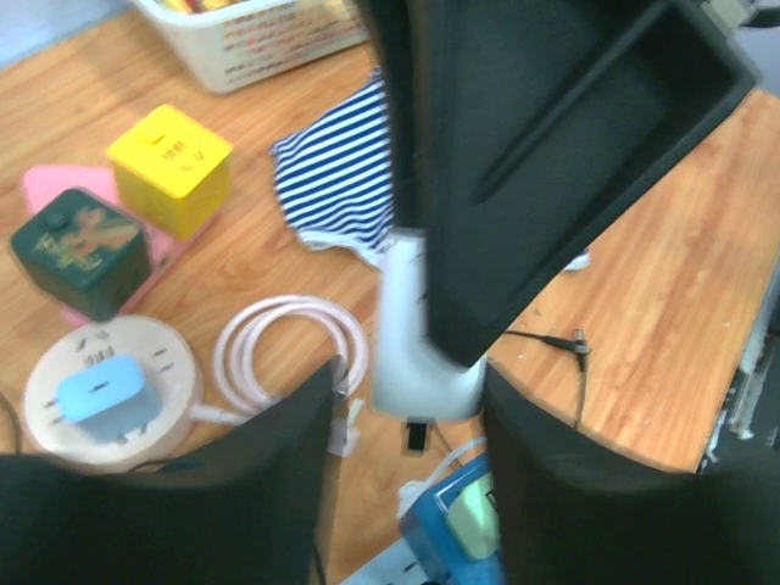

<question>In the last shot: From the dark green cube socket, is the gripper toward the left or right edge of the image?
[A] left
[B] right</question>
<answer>B</answer>
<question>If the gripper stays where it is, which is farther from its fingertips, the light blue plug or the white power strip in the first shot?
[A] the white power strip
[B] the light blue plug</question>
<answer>A</answer>
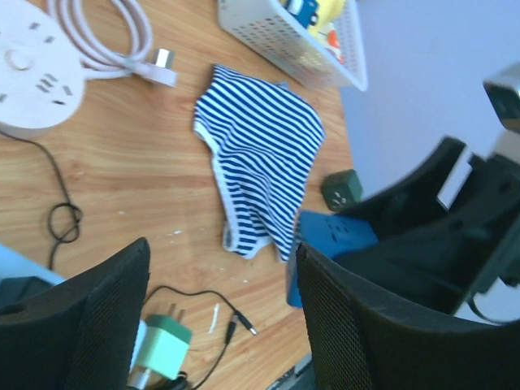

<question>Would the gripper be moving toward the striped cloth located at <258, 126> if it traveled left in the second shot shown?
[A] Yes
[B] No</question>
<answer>B</answer>
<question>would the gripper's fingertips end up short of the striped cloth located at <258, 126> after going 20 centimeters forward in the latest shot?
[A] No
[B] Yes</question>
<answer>B</answer>
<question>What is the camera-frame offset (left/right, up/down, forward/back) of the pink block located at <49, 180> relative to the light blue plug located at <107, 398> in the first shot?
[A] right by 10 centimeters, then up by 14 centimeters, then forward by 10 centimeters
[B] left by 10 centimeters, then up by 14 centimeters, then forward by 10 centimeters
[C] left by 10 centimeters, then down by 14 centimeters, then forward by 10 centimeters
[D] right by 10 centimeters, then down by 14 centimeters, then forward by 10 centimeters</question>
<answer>B</answer>
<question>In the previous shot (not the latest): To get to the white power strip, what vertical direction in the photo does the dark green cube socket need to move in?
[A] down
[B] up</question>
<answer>A</answer>
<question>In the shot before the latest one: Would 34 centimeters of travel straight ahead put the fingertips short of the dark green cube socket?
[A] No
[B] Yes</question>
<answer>A</answer>
